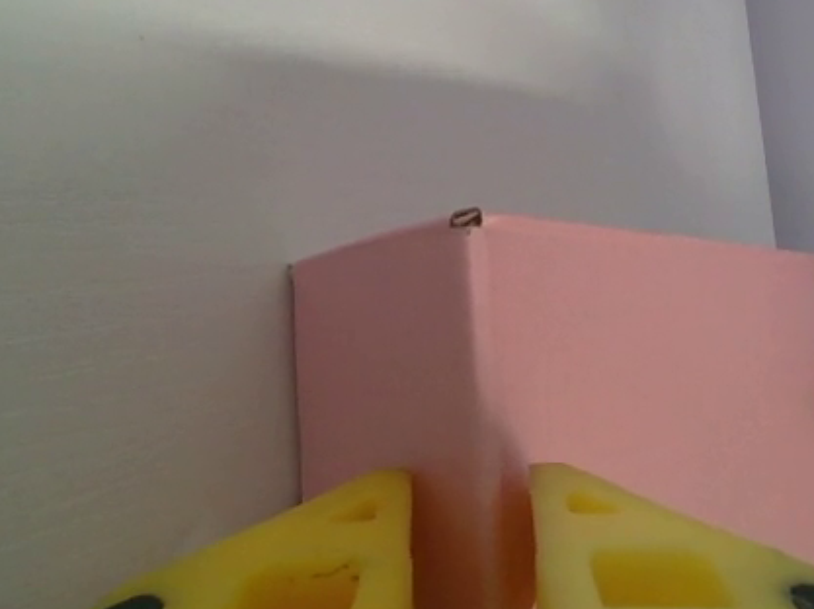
The approach depth from the fingertips to the pink paper box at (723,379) is about 39 mm.
The off-center distance of the pink paper box from the gripper centerline is 45 mm right.
